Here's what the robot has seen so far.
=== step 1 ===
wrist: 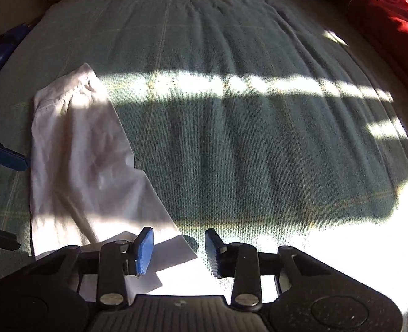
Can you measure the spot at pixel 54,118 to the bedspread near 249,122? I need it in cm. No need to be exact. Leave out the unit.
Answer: 23
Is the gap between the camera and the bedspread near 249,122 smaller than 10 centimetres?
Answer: no
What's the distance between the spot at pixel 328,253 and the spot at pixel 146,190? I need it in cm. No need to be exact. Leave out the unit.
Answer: 18
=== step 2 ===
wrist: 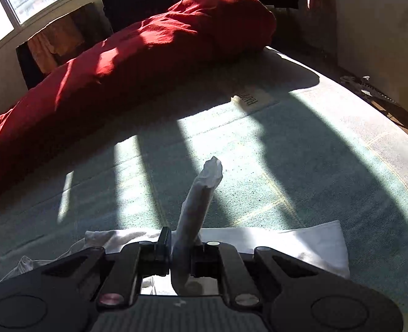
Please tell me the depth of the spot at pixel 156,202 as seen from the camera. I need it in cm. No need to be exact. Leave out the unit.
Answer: 33
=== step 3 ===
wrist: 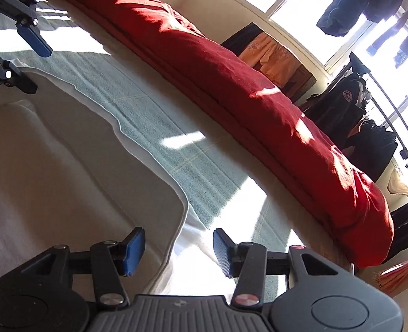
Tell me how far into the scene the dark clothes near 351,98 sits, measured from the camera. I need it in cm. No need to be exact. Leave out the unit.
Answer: 110
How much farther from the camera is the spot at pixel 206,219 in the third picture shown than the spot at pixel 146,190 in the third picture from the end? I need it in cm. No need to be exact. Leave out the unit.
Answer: 9
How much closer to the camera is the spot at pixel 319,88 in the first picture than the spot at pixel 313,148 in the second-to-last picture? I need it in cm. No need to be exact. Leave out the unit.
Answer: 6
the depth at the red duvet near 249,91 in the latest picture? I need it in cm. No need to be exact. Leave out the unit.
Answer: 55
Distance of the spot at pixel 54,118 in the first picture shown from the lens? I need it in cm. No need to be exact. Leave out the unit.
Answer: 24
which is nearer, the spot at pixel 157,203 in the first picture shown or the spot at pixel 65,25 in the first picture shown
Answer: spot at pixel 157,203 in the first picture shown
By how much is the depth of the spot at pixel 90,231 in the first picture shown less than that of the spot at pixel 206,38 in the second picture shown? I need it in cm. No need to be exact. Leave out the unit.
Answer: 35
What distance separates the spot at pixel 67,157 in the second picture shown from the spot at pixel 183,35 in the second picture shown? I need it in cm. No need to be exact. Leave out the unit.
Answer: 42
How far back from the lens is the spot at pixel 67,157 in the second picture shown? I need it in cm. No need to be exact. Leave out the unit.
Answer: 49
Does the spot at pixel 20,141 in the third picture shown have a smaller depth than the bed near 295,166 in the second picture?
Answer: yes
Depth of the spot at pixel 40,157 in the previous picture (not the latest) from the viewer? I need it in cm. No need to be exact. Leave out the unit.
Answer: 51
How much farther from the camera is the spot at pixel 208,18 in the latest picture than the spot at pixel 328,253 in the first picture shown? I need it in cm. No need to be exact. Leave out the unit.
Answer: 183
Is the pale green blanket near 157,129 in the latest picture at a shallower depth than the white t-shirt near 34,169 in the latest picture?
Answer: no
